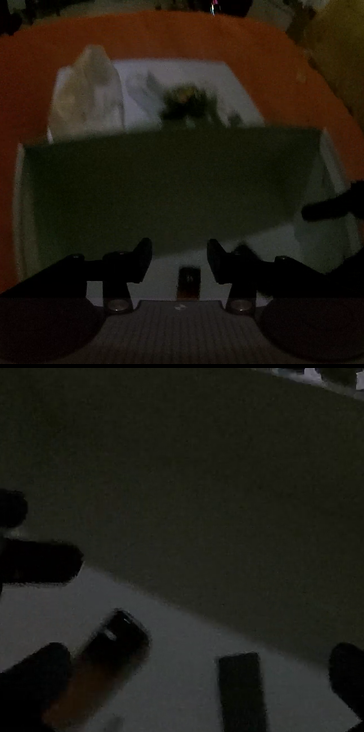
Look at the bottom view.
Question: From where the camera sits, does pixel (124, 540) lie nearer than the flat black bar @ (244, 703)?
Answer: No.

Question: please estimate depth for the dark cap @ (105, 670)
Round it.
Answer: About 26cm.

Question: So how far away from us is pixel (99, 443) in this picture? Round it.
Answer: About 32cm.

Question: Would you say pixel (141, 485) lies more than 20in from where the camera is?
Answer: No.

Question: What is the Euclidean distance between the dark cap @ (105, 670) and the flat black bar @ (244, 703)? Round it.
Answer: About 9cm.

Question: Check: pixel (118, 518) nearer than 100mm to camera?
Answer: No.

